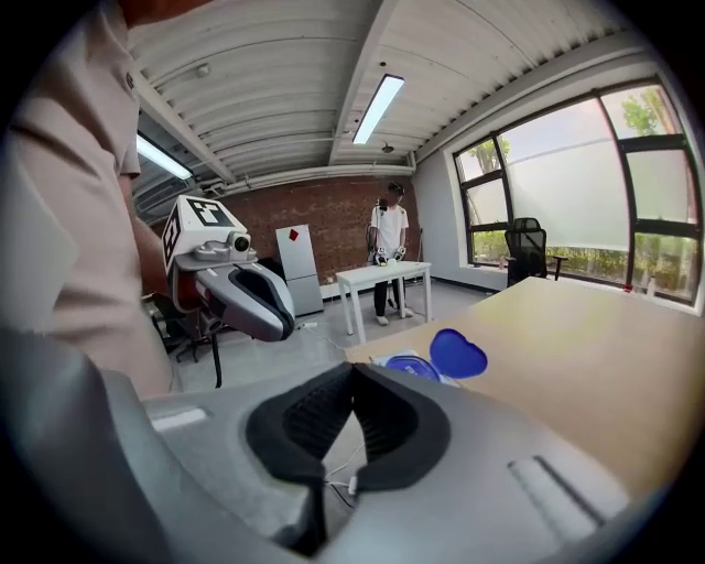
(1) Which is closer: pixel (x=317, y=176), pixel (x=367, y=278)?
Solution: pixel (x=367, y=278)
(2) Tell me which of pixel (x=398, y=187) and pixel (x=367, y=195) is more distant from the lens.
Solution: pixel (x=367, y=195)
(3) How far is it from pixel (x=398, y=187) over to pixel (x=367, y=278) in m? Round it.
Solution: 1.2
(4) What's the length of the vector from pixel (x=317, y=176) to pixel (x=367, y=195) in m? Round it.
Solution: 1.2
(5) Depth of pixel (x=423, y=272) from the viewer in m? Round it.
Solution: 1.6
